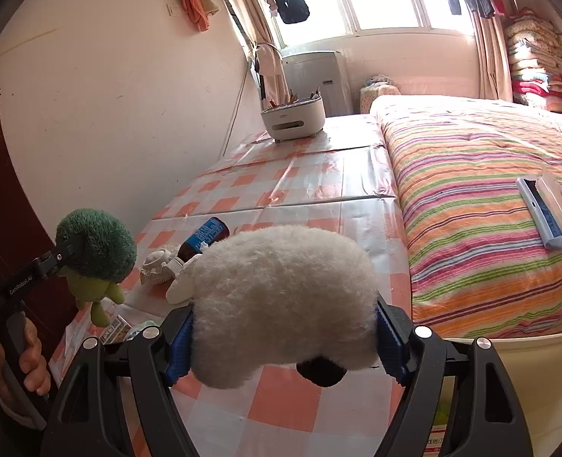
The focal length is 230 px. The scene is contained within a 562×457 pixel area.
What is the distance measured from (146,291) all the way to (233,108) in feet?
3.867

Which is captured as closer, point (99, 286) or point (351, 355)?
point (351, 355)

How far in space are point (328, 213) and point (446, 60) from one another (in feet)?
8.733

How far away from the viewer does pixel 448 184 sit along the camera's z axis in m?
0.309

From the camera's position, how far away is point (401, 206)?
0.382 meters

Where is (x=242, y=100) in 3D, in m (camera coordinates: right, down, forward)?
(-0.245, -0.798, 1.281)

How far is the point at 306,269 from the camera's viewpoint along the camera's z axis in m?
0.087

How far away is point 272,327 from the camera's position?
0.080 metres

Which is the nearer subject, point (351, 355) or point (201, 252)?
point (351, 355)

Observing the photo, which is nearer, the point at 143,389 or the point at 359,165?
the point at 143,389

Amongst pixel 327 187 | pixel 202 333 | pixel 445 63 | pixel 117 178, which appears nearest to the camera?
pixel 202 333

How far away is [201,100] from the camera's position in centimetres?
95.8

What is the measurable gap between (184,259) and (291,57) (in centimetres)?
209.6

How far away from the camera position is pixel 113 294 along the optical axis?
20.0 centimetres

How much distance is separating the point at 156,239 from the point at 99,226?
28.8cm

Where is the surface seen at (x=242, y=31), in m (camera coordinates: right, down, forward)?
(-0.278, -1.371, 1.159)

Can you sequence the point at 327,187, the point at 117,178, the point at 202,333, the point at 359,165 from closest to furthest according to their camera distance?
the point at 202,333 → the point at 327,187 → the point at 359,165 → the point at 117,178

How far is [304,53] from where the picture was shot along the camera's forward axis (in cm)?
160.2

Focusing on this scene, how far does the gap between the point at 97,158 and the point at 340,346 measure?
799mm

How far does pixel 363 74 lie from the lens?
1948 mm

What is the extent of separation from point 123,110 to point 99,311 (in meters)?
0.734

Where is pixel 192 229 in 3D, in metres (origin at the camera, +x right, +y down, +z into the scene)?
(-0.177, 0.003, 0.440)

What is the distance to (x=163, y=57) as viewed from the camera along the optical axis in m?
0.705
